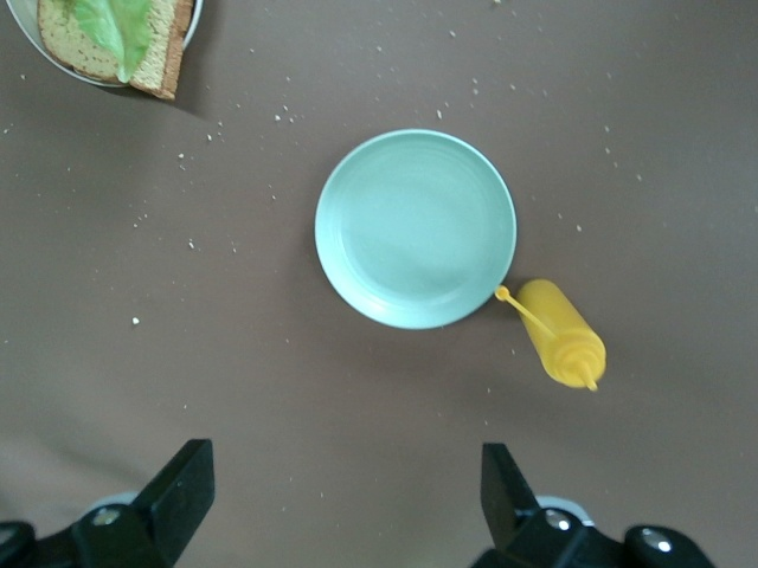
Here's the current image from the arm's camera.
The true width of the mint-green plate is 19.9 cm.
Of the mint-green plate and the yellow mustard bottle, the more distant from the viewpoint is the mint-green plate.
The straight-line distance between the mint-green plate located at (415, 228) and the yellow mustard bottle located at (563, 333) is 18.5 cm.
